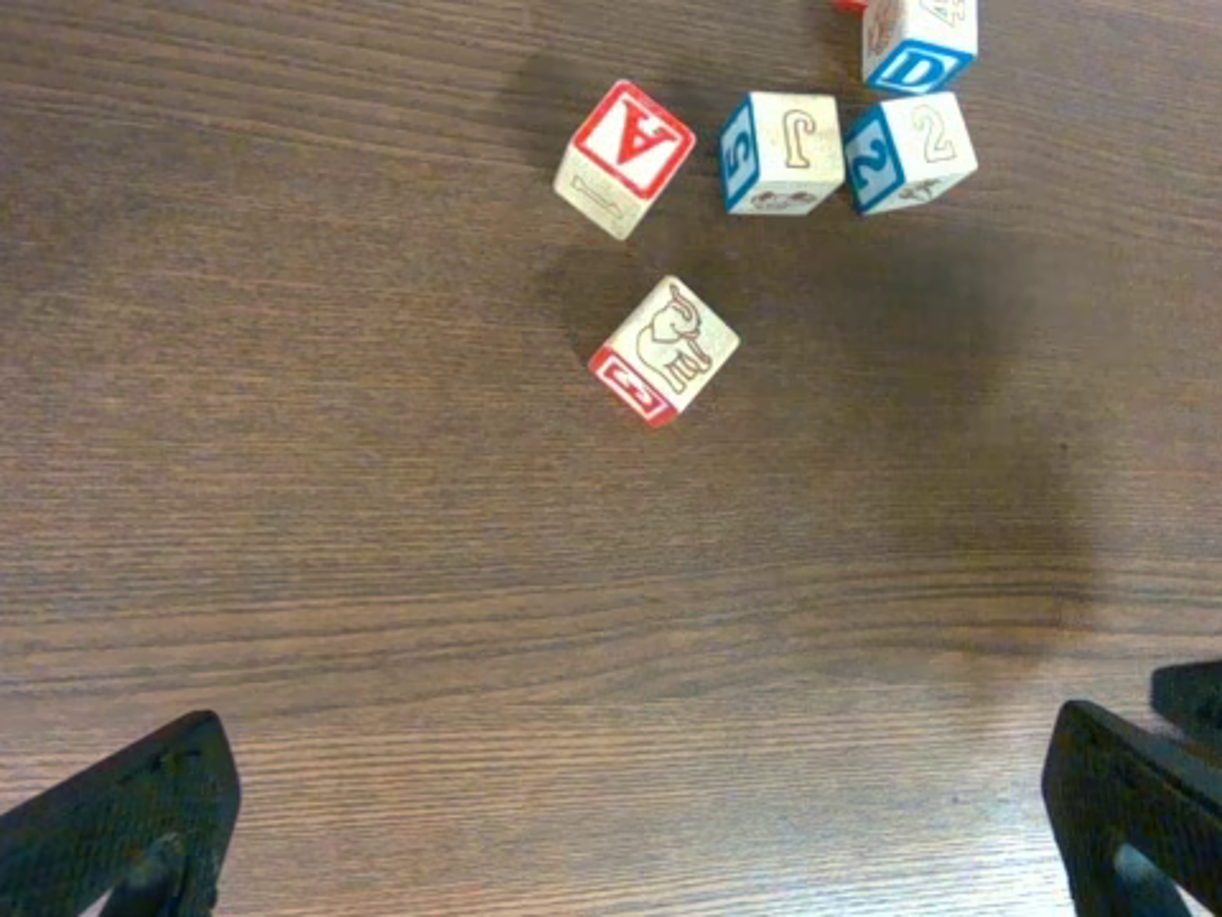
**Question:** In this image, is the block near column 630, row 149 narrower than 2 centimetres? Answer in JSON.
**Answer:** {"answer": false}

